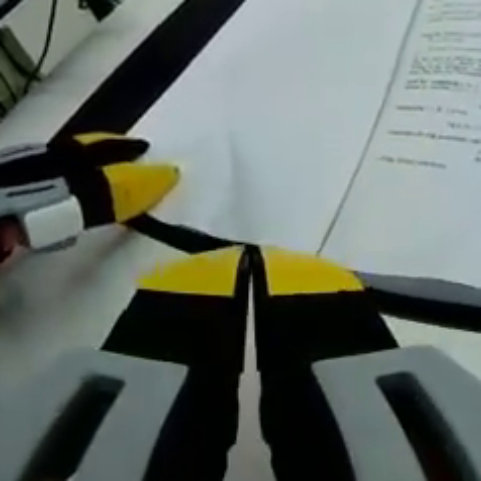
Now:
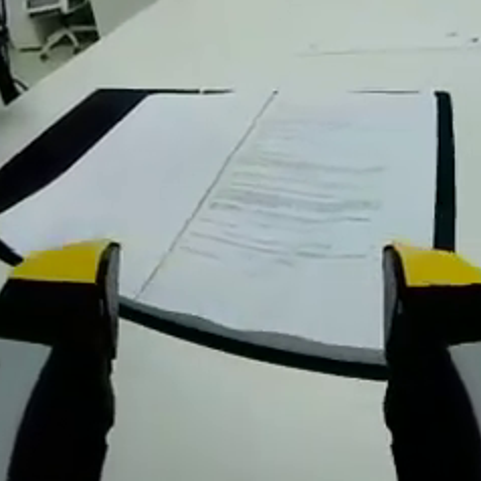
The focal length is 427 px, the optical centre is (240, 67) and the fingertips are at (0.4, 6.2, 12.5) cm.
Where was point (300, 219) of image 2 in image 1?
out of view
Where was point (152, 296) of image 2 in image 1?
[355, 252]
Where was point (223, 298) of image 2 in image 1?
[474, 239]
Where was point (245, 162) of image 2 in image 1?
[438, 19]
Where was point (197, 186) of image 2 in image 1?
[379, 62]
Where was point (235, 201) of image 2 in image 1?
[443, 74]
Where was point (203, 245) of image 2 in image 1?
[414, 149]
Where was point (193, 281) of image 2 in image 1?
[418, 214]
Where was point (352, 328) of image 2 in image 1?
out of view
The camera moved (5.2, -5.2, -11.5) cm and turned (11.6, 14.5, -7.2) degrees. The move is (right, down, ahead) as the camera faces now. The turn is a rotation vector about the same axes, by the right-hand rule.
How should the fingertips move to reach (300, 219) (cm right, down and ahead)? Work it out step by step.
Same point in image 1: out of view, so can't triangulate
Depth by eye ≈ 29.9 cm
Right of the camera ≈ 4.4 cm
Down from the camera ≈ 11.2 cm
Offset = (right, down, depth) - fingertips = (4.4, 11.2, 29.9) - (0.4, 6.2, 12.5) = (4.0, 5.0, 17.4) cm
Between the fingers? no
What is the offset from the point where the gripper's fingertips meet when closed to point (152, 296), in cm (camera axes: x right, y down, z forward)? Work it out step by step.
Same point in image 1: (355, 252)
Lens distortion: too large to triangulate
Depth by eye ≈ 25.4 cm
Right of the camera ≈ -5.9 cm
Down from the camera ≈ 15.4 cm
Offset = (right, down, depth) - fingertips = (-5.9, 15.4, 25.4) - (0.4, 6.2, 12.5) = (-6.3, 9.2, 12.9) cm
Between the fingers? no
